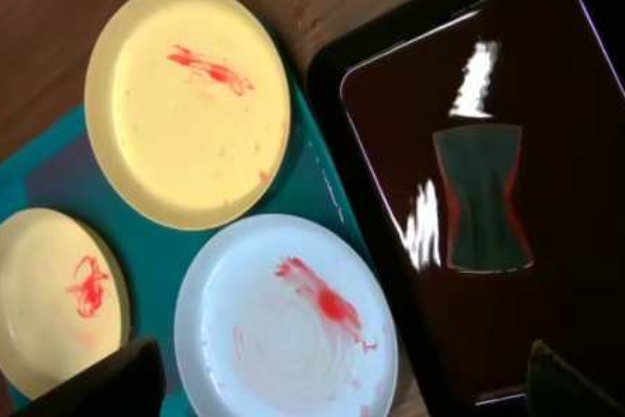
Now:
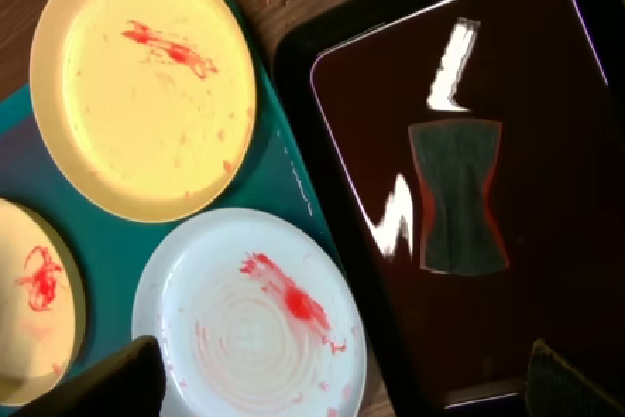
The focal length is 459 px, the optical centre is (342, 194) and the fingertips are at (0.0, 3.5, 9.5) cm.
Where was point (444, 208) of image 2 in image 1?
[469, 208]
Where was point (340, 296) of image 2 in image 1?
[371, 296]
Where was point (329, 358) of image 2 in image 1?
[361, 356]
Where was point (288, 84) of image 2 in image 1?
[320, 98]
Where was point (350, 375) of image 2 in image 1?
[382, 372]
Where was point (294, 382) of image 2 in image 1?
[327, 381]
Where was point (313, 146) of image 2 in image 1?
[344, 154]
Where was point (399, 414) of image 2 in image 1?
[431, 410]
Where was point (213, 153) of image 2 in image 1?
[250, 164]
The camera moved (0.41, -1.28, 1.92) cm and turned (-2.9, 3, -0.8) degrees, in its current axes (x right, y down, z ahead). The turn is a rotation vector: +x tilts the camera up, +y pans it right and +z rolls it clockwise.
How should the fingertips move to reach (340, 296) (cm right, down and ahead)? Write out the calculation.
Match in image 1: (371, 296)
Lens distortion: small
With the camera's turn undone = (371, 296) rotated by (2.9, -3, 0.8) degrees = (346, 272)
Parallax in y = 272 - 296 = -24 px
Pixels from centre = 272 - 194 = 78 px
Depth = (focal length * move down - pixels from centre * move ahead) / parallax = (459 * (-1.28) - 78 * 1.92) / (-24) = (-587.52 - 149.76) / (-24) = -737.28 / (-24) = 30.7 cm
Right of the camera = (x - centre x) * depth / focal length = (340 - 342) * 30.7 / 459 = -0.1 cm
Down from the camera = (y - centre y) * depth / focal length = (296 - 194) * 30.7 / 459 = 6.8 cm
From the fingertips = (right, down, depth) - fingertips = (-0.1, 6.8, 30.7) - (0.0, 3.5, 9.5) = (-0.1, 3.3, 21.2) cm
Between the fingers? no
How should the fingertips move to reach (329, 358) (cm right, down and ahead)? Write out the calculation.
Match in image 1: (361, 356)
Lens distortion: small
With the camera's turn undone = (361, 356) rotated by (2.9, -3, 0.8) degrees = (335, 330)
Parallax in y = 330 - 358 = -28 px
Pixels from centre = 330 - 194 = 136 px
Depth = (focal length * move down - pixels from centre * move ahead) / parallax = (459 * (-1.28) - 136 * 1.92) / (-28) = (-587.52 - 261.12) / (-28) = -848.64 / (-28) = 30.3 cm
Right of the camera = (x - centre x) * depth / focal length = (329 - 342) * 30.3 / 459 = -0.9 cm
Down from the camera = (y - centre y) * depth / focal length = (358 - 194) * 30.3 / 459 = 10.8 cm
From the fingertips = (right, down, depth) - fingertips = (-0.9, 10.8, 30.3) - (0.0, 3.5, 9.5) = (-0.9, 7.3, 20.8) cm
Between the fingers? no
